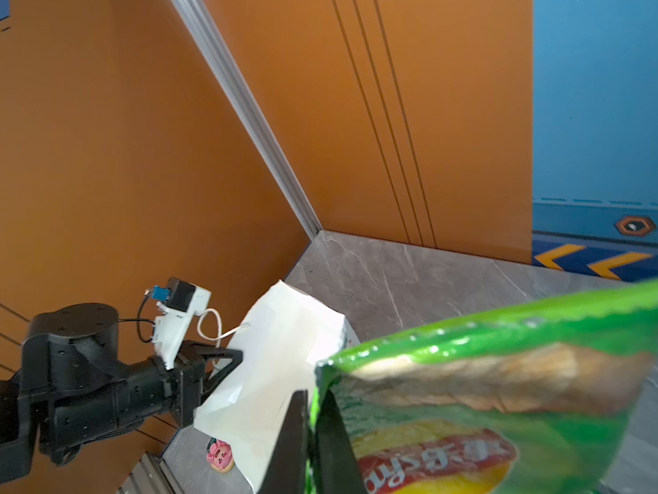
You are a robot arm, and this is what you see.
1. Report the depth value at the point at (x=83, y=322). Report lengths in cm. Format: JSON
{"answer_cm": 27.4}
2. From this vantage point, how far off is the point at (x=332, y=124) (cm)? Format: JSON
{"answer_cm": 68.8}
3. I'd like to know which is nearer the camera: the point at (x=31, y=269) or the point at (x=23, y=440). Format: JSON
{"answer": "point at (x=23, y=440)"}
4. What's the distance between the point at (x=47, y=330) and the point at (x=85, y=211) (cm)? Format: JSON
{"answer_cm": 40.1}
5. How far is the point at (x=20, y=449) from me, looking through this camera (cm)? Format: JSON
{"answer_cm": 24.1}
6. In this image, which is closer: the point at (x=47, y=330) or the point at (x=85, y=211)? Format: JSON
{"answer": "point at (x=47, y=330)"}
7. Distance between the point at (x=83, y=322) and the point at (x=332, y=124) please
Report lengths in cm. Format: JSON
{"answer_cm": 58.2}
